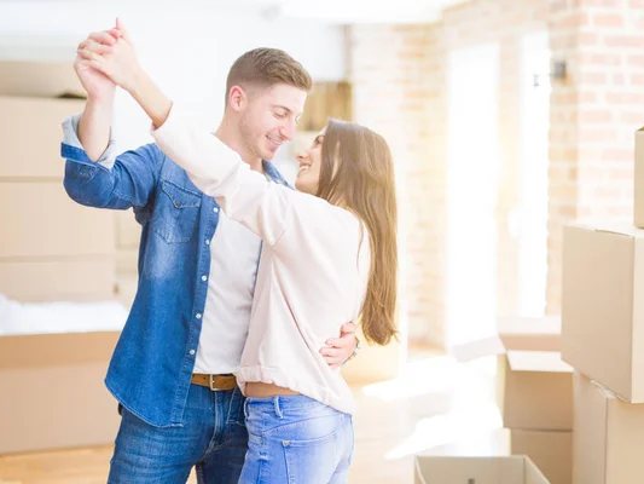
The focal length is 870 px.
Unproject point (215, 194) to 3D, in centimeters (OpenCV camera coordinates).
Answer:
(-18, -8, 143)

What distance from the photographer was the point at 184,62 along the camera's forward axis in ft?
20.4

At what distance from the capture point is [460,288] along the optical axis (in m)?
6.10

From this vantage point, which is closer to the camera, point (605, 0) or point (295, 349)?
point (295, 349)

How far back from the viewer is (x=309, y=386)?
1.59 meters

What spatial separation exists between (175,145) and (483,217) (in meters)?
4.81

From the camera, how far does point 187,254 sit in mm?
1812

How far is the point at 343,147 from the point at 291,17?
4585 mm

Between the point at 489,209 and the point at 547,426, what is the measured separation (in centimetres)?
352

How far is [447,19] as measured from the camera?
19.7 feet

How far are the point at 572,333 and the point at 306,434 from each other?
848 millimetres

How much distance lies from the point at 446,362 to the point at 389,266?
13.4 ft

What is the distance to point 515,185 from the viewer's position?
206 inches

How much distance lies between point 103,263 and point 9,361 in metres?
0.91

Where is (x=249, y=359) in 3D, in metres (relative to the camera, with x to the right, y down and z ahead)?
(-0.14, 0.22, 1.64)

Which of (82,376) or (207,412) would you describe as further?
(82,376)

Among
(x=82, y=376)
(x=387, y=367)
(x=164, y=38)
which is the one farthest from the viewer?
(x=164, y=38)

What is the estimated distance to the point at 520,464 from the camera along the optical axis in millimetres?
2290

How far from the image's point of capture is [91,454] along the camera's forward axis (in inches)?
150

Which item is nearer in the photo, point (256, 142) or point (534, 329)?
point (256, 142)

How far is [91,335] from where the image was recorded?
3813 mm

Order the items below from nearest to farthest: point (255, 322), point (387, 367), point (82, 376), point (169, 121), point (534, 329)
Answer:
1. point (169, 121)
2. point (255, 322)
3. point (534, 329)
4. point (82, 376)
5. point (387, 367)

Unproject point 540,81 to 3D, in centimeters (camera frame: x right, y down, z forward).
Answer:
(130, -95, 515)
